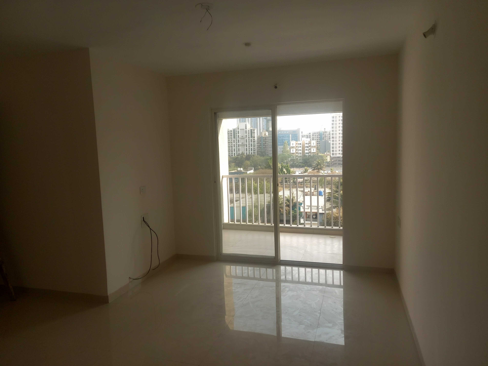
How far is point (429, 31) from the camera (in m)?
2.22
